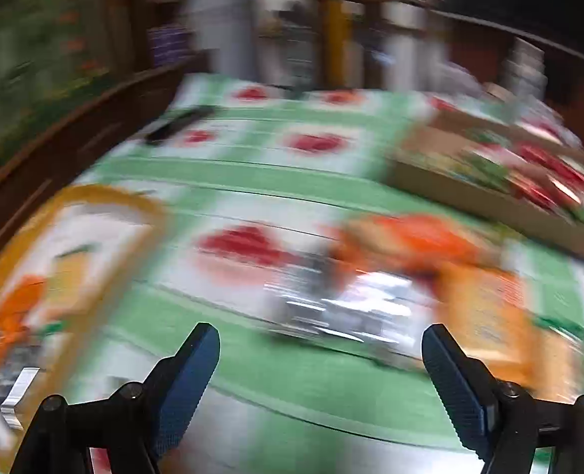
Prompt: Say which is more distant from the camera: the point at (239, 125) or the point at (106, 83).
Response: point at (106, 83)

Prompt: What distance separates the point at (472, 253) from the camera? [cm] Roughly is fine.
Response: 21

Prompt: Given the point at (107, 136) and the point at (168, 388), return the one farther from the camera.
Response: point at (107, 136)

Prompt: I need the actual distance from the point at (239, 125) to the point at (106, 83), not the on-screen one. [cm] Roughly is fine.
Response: 109

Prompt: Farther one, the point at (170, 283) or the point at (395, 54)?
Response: point at (395, 54)

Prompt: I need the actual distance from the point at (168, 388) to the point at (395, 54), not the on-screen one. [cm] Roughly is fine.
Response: 118

